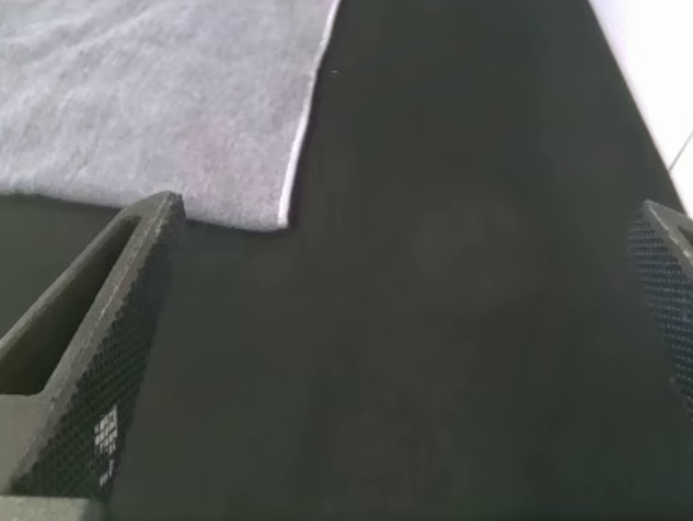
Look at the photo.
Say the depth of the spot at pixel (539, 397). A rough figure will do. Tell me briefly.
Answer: Approximately 322 mm.
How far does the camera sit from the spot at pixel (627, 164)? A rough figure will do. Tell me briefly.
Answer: The spot at pixel (627, 164) sits about 431 mm away.
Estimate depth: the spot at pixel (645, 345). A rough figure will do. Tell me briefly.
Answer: 341 mm, roughly.
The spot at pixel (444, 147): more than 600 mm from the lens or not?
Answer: no
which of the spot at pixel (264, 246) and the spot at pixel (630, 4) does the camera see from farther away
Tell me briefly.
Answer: The spot at pixel (630, 4), I'd say.
